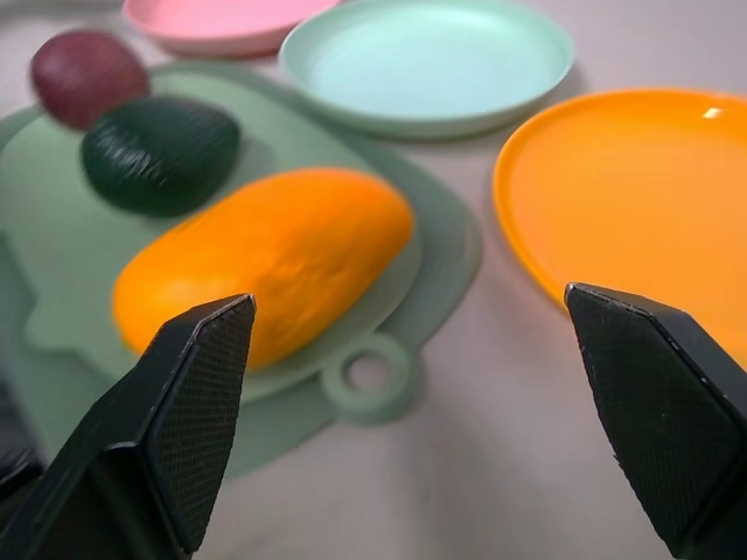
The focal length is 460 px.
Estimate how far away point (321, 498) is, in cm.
14.8
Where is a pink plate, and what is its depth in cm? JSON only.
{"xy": [265, 29], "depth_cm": 33.2}
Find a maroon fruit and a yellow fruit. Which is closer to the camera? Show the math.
Maroon fruit: at (86, 72), depth ≈ 25.5 cm
Yellow fruit: at (301, 239), depth ≈ 14.7 cm
Compare the depths: 14.7 < 25.5
Closer: yellow fruit
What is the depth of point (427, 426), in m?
0.161
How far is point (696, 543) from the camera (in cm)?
6.4
